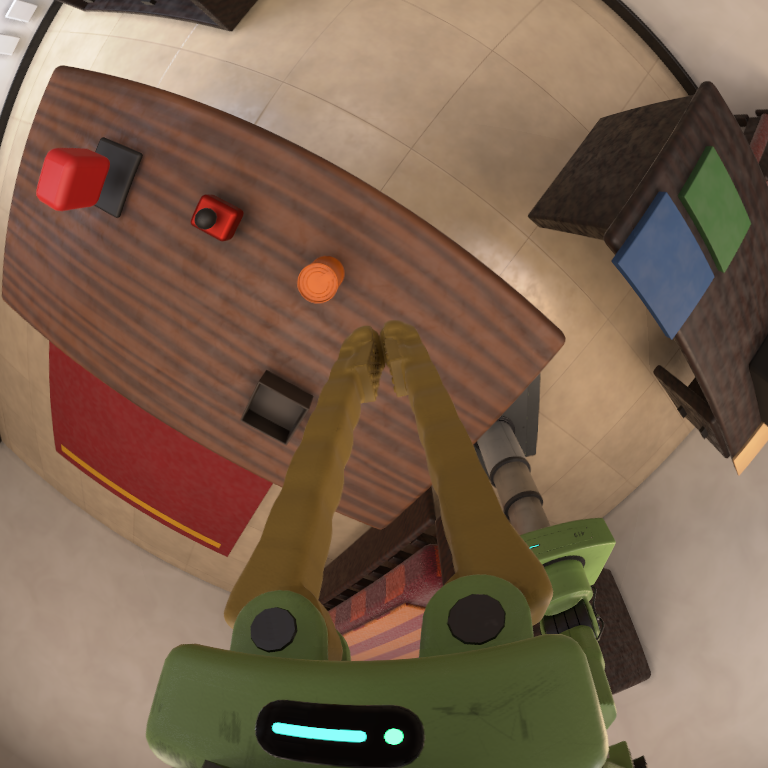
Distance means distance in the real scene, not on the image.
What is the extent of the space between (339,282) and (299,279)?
6.3 centimetres

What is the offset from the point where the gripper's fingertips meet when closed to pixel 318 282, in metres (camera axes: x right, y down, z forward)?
(-0.097, -0.132, 0.309)

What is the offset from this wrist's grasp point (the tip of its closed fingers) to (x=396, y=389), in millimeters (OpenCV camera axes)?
(6, 21, -30)

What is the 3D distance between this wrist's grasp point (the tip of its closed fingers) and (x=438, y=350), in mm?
464

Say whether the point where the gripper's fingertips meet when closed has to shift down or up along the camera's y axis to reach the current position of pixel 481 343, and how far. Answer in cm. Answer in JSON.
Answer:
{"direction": "up", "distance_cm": 5.8}

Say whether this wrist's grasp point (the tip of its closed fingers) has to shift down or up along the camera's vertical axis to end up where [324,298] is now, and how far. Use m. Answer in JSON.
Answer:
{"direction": "up", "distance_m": 0.110}

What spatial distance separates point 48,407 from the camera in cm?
167.7

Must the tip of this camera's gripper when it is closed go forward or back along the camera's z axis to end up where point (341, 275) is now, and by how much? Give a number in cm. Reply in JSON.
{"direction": "forward", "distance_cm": 35.0}

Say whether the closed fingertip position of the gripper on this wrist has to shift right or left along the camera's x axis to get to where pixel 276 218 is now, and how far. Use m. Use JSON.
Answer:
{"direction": "left", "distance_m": 0.180}

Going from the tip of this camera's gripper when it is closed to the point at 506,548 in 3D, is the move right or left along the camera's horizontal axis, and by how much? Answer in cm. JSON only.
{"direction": "right", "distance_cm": 2.4}

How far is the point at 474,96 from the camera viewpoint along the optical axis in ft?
3.119

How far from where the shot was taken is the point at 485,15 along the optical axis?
738 millimetres

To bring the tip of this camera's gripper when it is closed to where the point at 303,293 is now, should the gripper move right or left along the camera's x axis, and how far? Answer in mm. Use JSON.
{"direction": "left", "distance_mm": 121}

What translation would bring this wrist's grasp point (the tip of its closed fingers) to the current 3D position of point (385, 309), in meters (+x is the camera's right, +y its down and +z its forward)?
(0.003, -0.112, 0.413)

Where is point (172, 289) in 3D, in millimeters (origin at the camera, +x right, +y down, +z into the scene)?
(-414, -185, 556)

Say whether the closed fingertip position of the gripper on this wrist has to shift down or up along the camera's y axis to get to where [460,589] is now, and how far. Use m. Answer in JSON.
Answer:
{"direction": "down", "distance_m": 0.053}

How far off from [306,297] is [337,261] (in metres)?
0.093

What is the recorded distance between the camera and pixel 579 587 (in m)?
0.636

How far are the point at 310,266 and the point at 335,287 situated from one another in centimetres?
4.9

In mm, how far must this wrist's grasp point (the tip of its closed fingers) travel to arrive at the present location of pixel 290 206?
452
